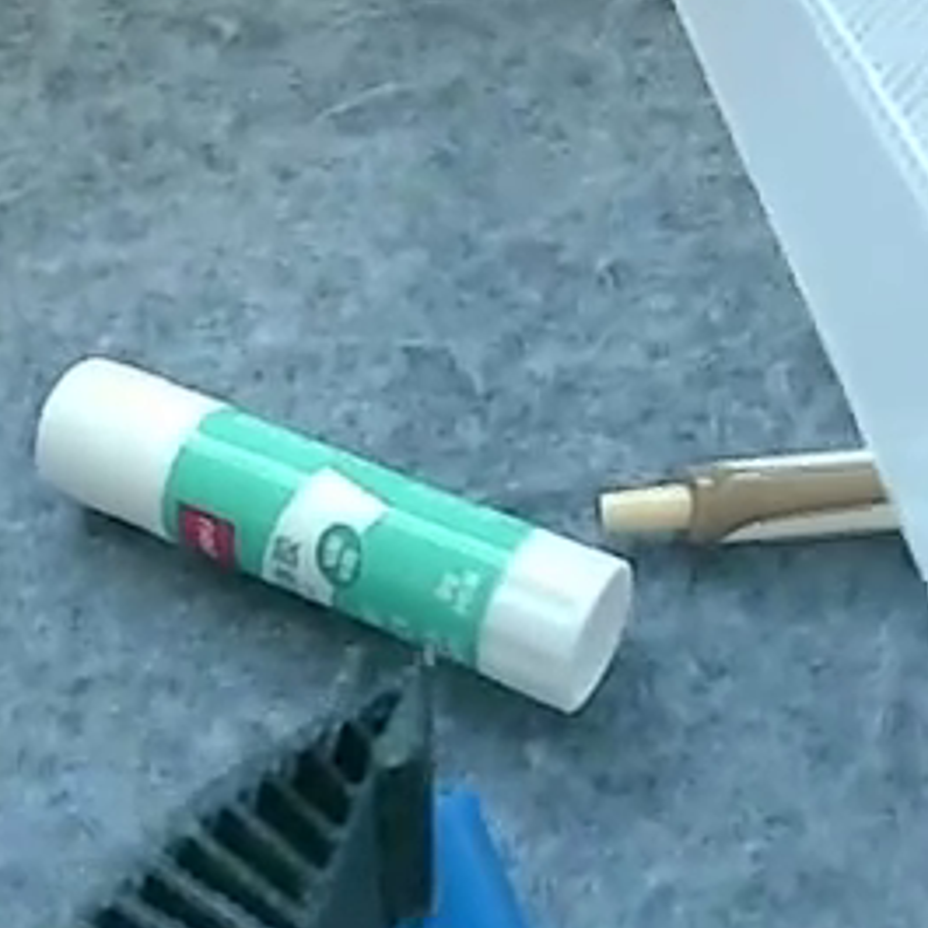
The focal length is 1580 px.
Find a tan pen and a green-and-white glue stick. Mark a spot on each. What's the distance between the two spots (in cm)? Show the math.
Tan pen: at (810, 495), depth ~ 20.5 cm
Green-and-white glue stick: at (383, 548), depth ~ 19.9 cm
Offset in the image plane ~ 5.5 cm
Depth offset = 20.5 - 19.9 = 0.6 cm
Straight-line distance = sqrt(offset in the image plane**2 + depth offset**2) = sqrt(5.5**2 + 0.6**2) = 5.5 cm
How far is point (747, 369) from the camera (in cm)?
22.6
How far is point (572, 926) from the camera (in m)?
0.19
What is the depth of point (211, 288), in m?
0.25
